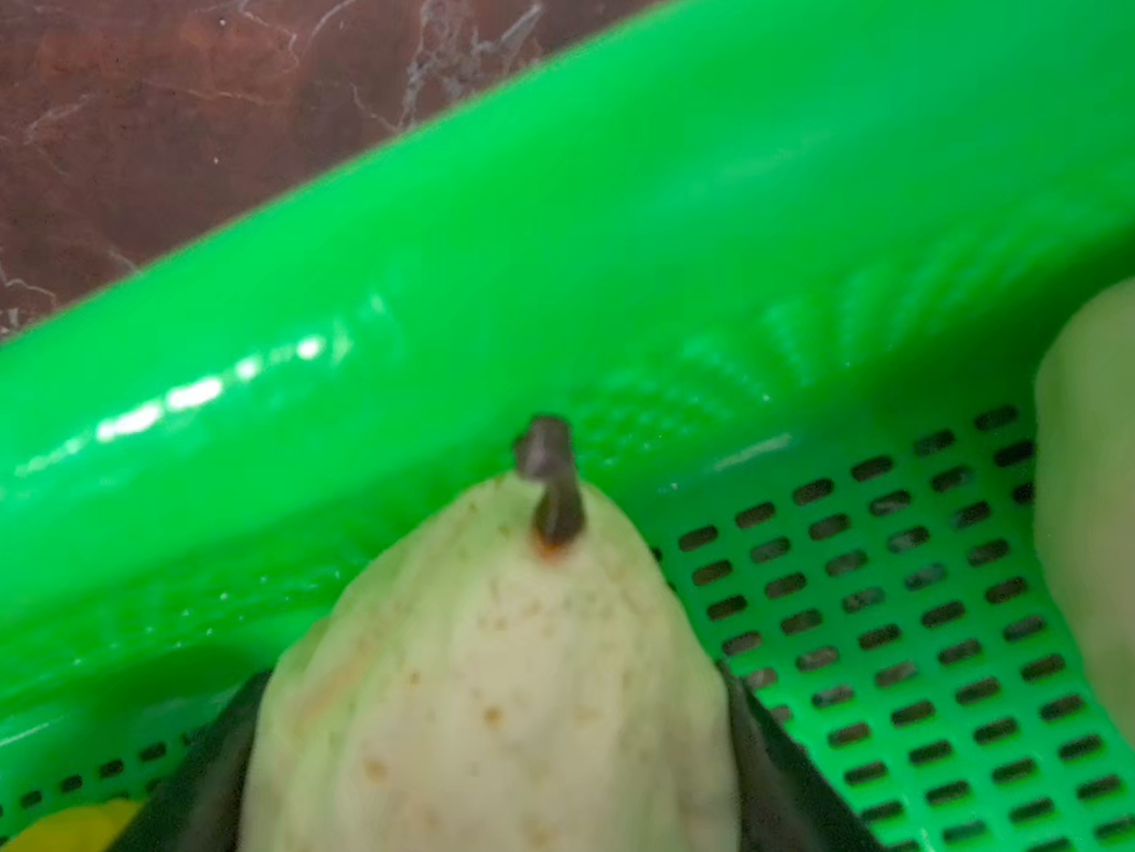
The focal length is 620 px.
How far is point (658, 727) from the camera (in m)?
0.067
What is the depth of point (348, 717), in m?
0.066
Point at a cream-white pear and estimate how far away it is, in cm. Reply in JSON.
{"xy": [486, 700], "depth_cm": 6.3}
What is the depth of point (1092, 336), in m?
0.082
